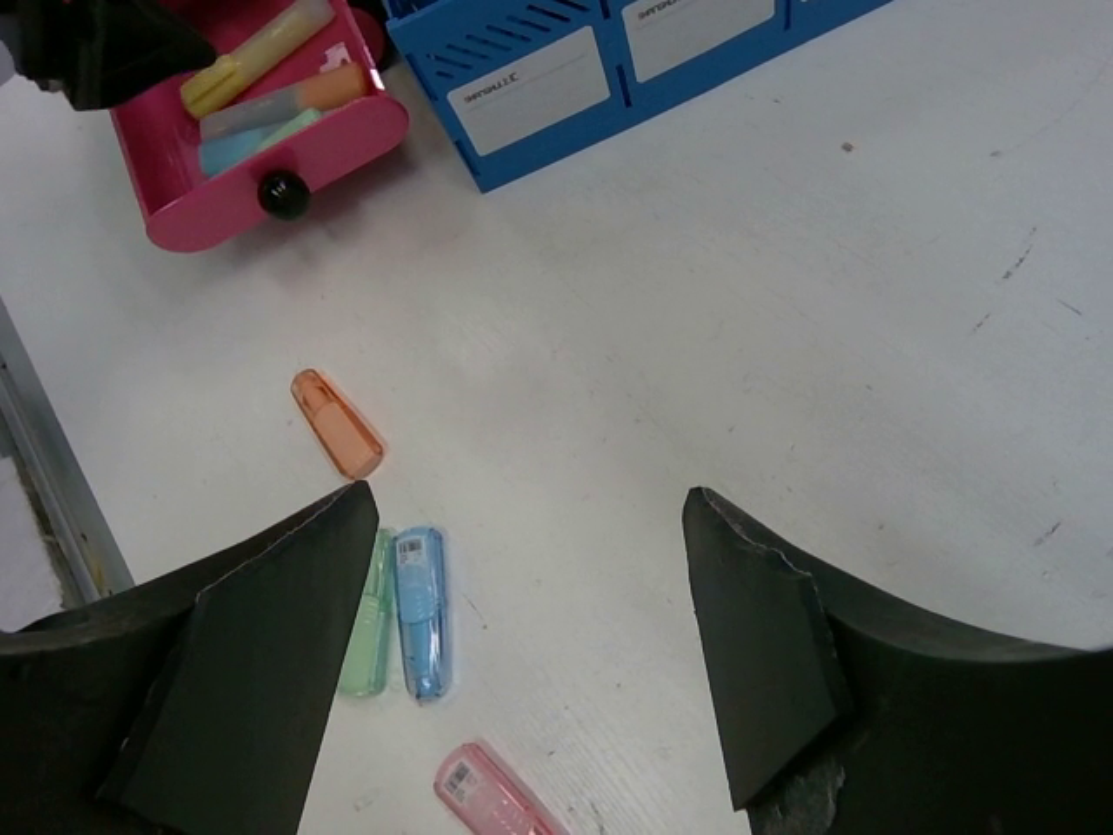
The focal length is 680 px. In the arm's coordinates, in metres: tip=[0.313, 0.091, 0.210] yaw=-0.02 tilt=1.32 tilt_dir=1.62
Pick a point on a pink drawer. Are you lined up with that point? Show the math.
Pink drawer: at (331, 157)
Spot straight below the gripper: (647, 625)
Offset right in the image: about -0.173 m
Offset up in the image: about 0.274 m
Image right, in the arm's axes = (cos(yaw), sin(yaw)) = (cos(-0.02), sin(-0.02)) = (1.000, -0.020)
Image up, in the arm's axes = (-sin(yaw), cos(yaw)) = (0.020, 1.000)
Move = offset right * image right + offset up * image up = -0.173 * (1.000, -0.020) + 0.274 * (0.020, 1.000) = (-0.168, 0.277) m
Target = tip + move = (0.313, 0.091) + (-0.168, 0.277) = (0.145, 0.368) m
Length of the move = sqrt((-0.168)^2 + 0.277^2) = 0.324 m
Lined up (within 0.02 m)? 0.324 >= 0.02, so no
